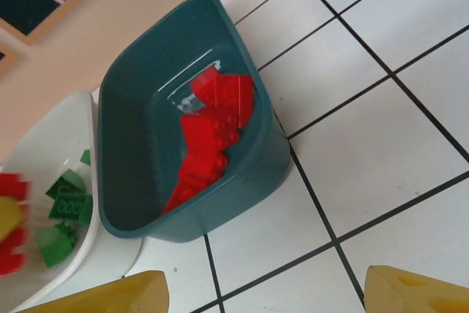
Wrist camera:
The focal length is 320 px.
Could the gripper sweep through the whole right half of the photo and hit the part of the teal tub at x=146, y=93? no
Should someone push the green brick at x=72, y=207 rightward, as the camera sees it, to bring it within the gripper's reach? yes
